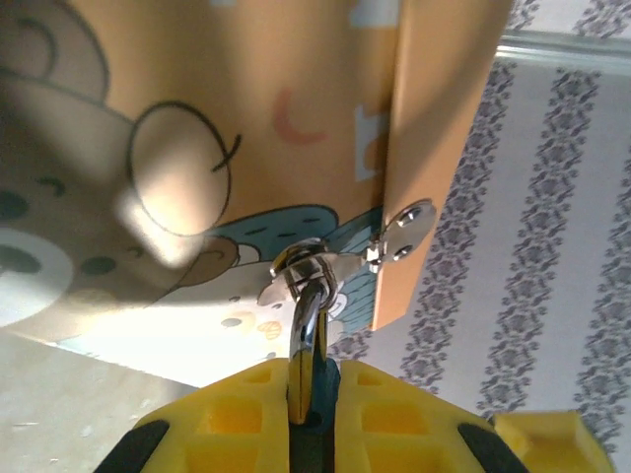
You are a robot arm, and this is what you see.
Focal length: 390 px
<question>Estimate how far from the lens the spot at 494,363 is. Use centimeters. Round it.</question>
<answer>Approximately 65 centimeters</answer>
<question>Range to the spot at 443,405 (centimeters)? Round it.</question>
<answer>Approximately 7 centimeters</answer>
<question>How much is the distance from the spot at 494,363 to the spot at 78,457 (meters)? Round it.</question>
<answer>Approximately 0.63 meters</answer>
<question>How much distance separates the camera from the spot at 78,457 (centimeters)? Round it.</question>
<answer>Approximately 20 centimeters</answer>
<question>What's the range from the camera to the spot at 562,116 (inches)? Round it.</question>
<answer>Approximately 26 inches</answer>
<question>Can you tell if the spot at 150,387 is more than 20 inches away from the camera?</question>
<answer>No</answer>
